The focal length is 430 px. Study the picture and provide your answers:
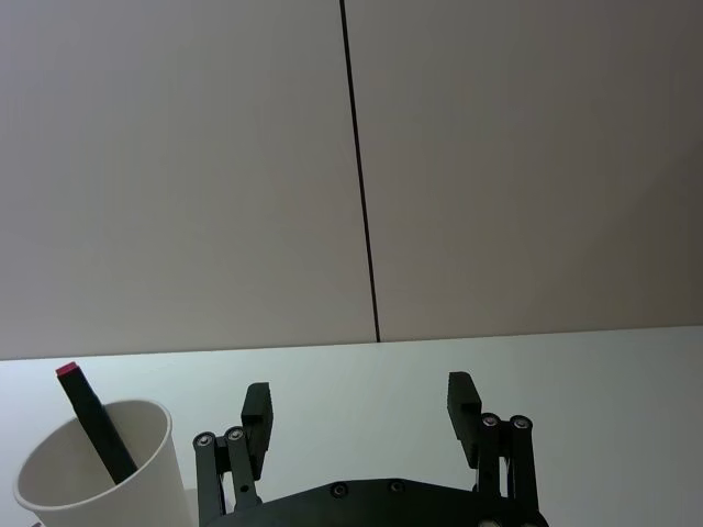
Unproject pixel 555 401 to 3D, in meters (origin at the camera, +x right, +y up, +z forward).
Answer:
(0.200, -0.133, 0.416)

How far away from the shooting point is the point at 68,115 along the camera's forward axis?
1.469ft

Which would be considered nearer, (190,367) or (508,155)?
(508,155)

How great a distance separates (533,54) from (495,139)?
0.260 ft

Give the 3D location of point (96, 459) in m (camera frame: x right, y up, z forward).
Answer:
(-0.181, -0.140, 0.307)

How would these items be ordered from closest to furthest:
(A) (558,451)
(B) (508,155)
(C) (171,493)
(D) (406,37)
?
1. (C) (171,493)
2. (A) (558,451)
3. (D) (406,37)
4. (B) (508,155)

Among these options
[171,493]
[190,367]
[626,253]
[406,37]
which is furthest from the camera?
[190,367]

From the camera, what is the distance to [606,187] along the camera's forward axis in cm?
42.8

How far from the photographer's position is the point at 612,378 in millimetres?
433

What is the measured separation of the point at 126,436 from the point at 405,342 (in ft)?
1.038

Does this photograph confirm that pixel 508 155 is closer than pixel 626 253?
Yes

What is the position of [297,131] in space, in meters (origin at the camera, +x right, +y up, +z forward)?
(-0.053, 0.135, 0.438)

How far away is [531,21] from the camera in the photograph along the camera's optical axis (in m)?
0.374

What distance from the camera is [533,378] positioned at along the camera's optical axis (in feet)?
1.464

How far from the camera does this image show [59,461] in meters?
0.289

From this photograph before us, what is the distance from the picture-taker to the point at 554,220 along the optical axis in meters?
0.450

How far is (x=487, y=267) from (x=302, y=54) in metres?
0.293

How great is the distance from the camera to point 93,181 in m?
0.476

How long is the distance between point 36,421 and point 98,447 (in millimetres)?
258

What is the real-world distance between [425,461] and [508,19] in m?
0.393

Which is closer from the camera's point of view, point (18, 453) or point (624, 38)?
point (624, 38)

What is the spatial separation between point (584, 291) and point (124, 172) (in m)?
0.526

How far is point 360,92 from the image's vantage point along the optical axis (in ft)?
1.369
